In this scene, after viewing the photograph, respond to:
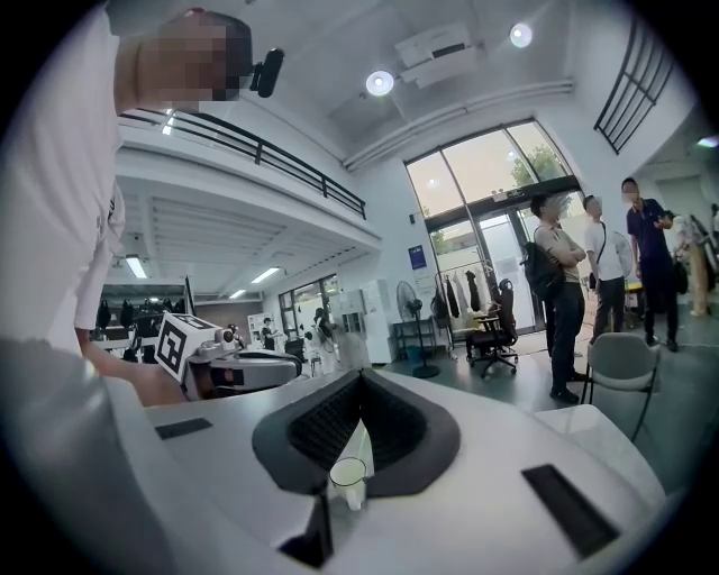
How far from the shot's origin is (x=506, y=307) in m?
1.69

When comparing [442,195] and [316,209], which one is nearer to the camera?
[316,209]

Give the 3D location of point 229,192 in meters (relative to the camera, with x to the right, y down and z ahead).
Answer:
(-1.251, -0.906, 1.278)

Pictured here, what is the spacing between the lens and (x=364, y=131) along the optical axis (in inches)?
143.79

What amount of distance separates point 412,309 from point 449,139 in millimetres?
3998

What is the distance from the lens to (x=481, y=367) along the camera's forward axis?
1.93m

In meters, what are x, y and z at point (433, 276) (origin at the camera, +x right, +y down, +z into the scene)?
(1.373, -0.190, 3.072)

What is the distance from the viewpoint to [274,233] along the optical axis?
8.380ft

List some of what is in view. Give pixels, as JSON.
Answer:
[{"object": "cup", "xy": [347, 480]}]

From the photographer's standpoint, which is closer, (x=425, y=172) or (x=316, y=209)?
(x=316, y=209)

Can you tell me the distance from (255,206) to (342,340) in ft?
9.72

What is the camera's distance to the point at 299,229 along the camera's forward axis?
2.31 meters

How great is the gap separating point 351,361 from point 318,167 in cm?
404.3

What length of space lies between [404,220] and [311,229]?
204.5cm

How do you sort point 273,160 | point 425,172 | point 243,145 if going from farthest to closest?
point 425,172 → point 273,160 → point 243,145

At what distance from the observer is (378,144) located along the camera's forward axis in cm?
326.8

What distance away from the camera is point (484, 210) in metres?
2.71

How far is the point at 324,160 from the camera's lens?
3.19m
